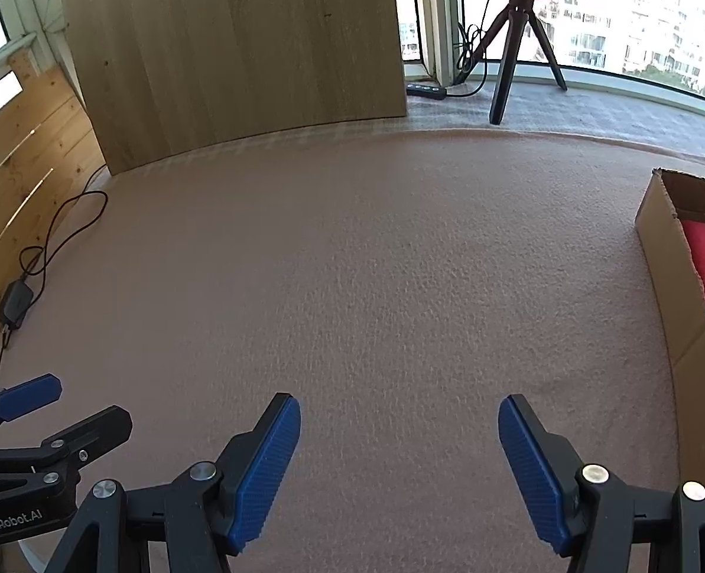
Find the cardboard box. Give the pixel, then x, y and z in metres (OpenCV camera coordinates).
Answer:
(671, 273), at (0.220, -0.012, 0.182)

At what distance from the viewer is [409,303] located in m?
0.254

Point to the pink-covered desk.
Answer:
[396, 279]

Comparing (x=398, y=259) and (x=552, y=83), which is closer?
(x=398, y=259)

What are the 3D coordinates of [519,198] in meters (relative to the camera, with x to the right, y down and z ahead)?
(0.149, -0.082, 0.297)

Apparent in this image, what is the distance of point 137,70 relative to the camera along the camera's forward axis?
41.7 centimetres

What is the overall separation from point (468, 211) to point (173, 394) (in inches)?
11.22

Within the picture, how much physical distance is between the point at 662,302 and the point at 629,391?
7.9cm

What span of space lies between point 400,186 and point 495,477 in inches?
10.36

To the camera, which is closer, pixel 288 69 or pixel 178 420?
pixel 178 420

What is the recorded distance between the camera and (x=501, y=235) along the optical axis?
27.5 centimetres

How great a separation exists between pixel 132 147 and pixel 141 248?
0.275 m

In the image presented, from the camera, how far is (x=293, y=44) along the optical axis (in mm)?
382

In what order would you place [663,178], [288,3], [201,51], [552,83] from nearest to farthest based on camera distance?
[663,178], [288,3], [201,51], [552,83]

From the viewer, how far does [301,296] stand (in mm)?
279

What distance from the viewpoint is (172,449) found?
0.221 m

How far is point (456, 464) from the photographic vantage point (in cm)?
18.1

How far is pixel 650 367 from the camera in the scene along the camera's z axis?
180 millimetres

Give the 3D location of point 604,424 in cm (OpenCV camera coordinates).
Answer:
(15.0, 8.3, 16.9)
